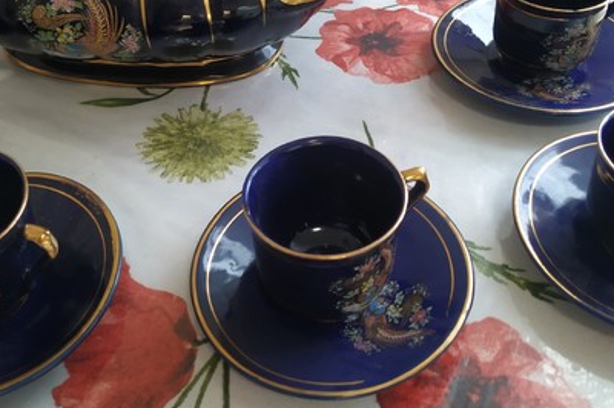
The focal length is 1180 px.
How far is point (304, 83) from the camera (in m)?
0.69
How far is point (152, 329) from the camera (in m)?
0.53
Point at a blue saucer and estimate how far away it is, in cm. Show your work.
Location: (338, 345)
Edge pixels: (197, 315), (470, 302)
Size in the image = sqrt((470 - 197)**2 + (315 - 302)**2) = 273 px
Real size ~ 11.9 cm
Depth = focal length * real size / size in the image = 1180 * 11.9 / 273 = 51.4 cm
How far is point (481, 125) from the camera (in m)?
0.64
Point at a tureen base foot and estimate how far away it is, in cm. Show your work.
Location: (151, 71)
Edge pixels: (19, 65), (280, 52)
Size in the image = sqrt((280 - 19)**2 + (65 - 52)**2) = 261 px
Real size ~ 15.0 cm
Depth = focal length * real size / size in the image = 1180 * 15.0 / 261 = 67.8 cm
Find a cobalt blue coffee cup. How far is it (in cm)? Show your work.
Location: (327, 223)
Edge pixels: (303, 316), (349, 138)
Size in the image = sqrt((349 - 303)**2 + (316 - 138)**2) = 184 px
Real size ~ 8.3 cm
Depth = focal length * real size / size in the image = 1180 * 8.3 / 184 = 53.2 cm
